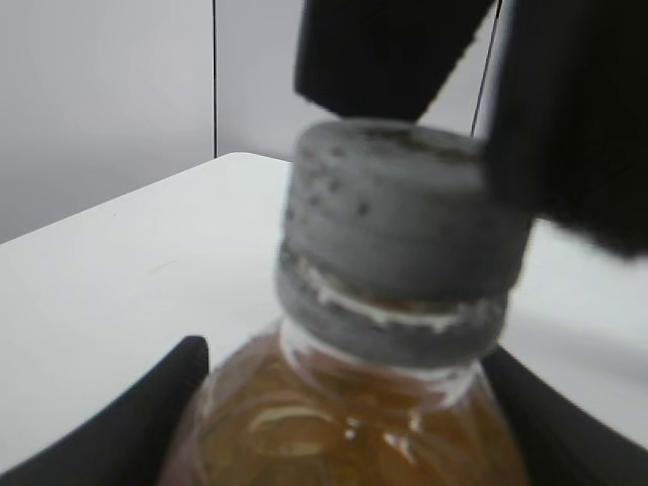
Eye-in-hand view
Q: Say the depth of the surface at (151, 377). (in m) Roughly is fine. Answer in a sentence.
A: The surface at (151, 377) lies at roughly 0.10 m from the camera.
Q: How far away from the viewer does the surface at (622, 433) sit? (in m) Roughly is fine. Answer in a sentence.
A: The surface at (622, 433) has a depth from the camera of 0.30 m.
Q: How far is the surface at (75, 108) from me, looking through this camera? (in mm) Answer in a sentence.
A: The surface at (75, 108) appears at a camera distance of 579 mm.
